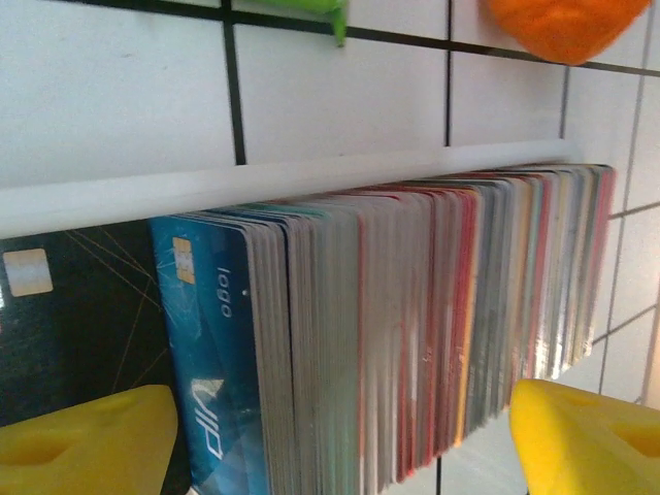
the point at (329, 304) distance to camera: 92 mm
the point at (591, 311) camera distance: 173 mm
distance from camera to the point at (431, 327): 113 mm
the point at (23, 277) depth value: 94 mm
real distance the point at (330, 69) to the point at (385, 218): 75 mm
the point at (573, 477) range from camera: 69 mm
